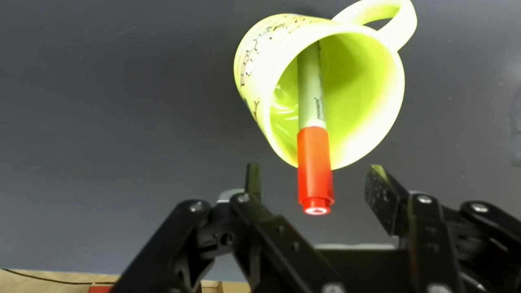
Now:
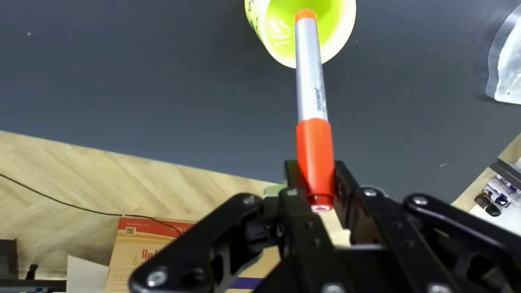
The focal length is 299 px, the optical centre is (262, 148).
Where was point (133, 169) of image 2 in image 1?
hidden
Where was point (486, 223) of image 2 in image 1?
on the gripper
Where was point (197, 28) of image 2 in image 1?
[169, 105]
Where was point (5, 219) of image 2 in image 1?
out of view
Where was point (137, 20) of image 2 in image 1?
[80, 100]
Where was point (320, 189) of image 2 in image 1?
moved
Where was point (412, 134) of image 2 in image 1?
hidden
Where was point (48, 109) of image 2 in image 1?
out of view
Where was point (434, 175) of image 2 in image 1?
hidden
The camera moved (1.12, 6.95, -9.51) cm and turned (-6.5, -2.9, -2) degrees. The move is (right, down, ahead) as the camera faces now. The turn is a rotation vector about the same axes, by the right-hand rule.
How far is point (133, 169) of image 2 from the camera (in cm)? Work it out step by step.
Same point in image 1: hidden, so can't triangulate
Estimated depth ≈ 126.4 cm
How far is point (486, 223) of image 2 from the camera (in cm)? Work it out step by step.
Same point in image 1: it moves with the camera, so can't triangulate
Estimated depth ≈ 10.7 cm
